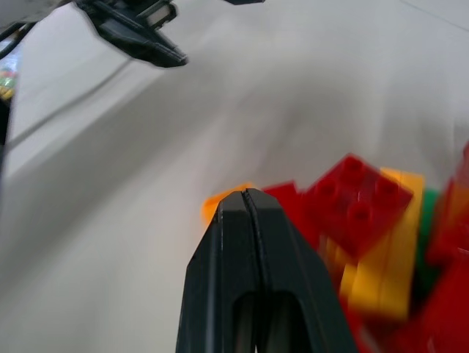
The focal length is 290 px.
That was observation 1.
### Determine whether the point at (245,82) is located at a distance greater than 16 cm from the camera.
Yep.

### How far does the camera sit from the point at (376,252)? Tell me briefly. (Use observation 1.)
The camera is 11.8 cm from the point at (376,252).

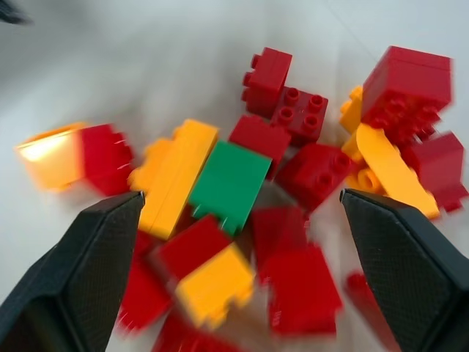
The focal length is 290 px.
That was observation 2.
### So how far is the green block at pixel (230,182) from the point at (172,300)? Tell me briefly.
Just about 5.4 cm.

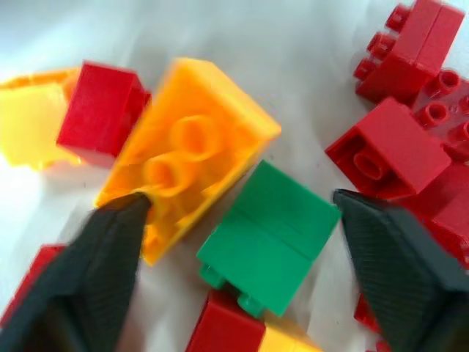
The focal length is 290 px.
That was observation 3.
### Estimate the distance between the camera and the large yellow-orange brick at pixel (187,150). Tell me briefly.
Somewhere near 9.1 cm.

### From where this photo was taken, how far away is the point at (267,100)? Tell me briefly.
About 13.2 cm.

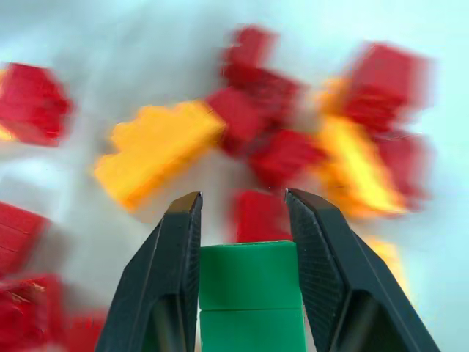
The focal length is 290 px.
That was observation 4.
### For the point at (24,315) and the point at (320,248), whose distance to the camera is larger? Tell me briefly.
I'd go with the point at (24,315).

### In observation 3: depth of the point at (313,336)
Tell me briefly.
About 11.2 cm.

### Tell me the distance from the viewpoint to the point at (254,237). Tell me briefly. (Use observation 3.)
9.5 cm, roughly.

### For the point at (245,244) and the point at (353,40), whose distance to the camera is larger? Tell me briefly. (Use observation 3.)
The point at (353,40) is the farther one.

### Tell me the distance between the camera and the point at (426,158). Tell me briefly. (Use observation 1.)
Estimated at 17.8 cm.

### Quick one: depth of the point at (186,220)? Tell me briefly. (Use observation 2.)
Maybe 12.9 cm.

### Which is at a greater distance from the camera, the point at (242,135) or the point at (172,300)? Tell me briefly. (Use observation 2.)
It's the point at (242,135).

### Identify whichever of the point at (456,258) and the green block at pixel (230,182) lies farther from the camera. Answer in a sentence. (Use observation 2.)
The green block at pixel (230,182) is the more distant one.

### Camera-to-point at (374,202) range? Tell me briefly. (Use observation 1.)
About 11.4 cm.

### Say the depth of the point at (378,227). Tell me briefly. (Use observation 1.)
I'd estimate 10.9 cm.

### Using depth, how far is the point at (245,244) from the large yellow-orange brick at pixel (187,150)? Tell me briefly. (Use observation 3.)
Close to 3.6 cm.

